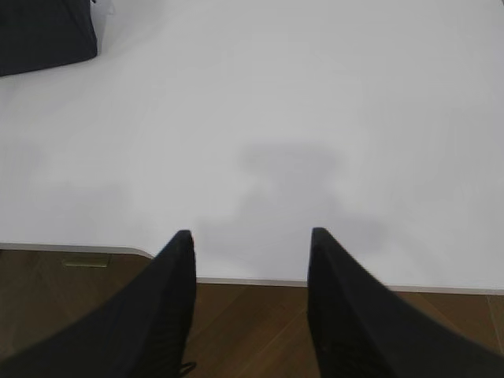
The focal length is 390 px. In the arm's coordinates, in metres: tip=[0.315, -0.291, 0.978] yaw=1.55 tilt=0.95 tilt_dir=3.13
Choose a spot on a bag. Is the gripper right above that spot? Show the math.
Bag: at (44, 33)
Going straight down, the gripper lands at: (248, 342)
Error right in the picture ≈ -0.226 m
Error up in the picture ≈ 0.322 m
Picture right, in the arm's axes = (cos(yaw), sin(yaw)) = (cos(1.55), sin(1.55)) = (0.021, 1.000)
Picture up, in the arm's axes = (-sin(yaw), cos(yaw)) = (-1.000, 0.021)
Move = error right × picture right + error up × picture up = -0.226 × (0.021, 1.000) + 0.322 × (-1.000, 0.021) = (-0.327, -0.219) m
Target = tip + move = (0.315, -0.291) + (-0.327, -0.219) = (-0.012, -0.510) m
Length of the move = √((-0.327)² + (-0.219)²) = 0.394 m
Lined up (within 0.02 m)? 0.394 ≥ 0.02, so no
